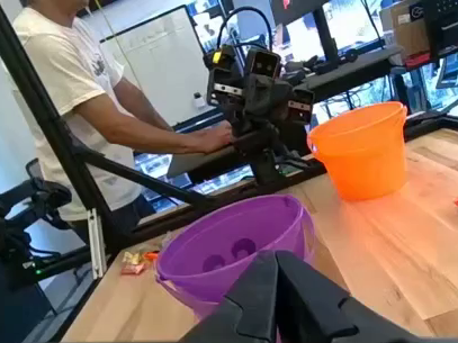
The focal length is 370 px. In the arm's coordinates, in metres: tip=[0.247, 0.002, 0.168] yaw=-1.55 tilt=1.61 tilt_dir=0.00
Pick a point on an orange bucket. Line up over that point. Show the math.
Orange bucket: at (357, 145)
Spot straight below the gripper: below the image
Offset right in the image ≈ 0.124 m
Offset up in the image ≈ 0.419 m
Image right, in the arm's axes = (cos(yaw), sin(yaw)) = (cos(-1.55), sin(-1.55)) = (0.021, -1.000)
Image up, in the arm's axes = (-sin(yaw), cos(yaw)) = (1.000, 0.021)
Move = offset right · image right + offset up · image up = 0.124 · (0.021, -1.000) + 0.419 · (1.000, 0.021) = (0.422, -0.115) m
New position = tip + move = (0.247, 0.002) + (0.422, -0.115) = (0.669, -0.113) m
Distance to move = √(0.422² + (-0.115)²) = 0.437 m
Lined up before moving (within 0.02 m)? 0.437 ≥ 0.02, so no
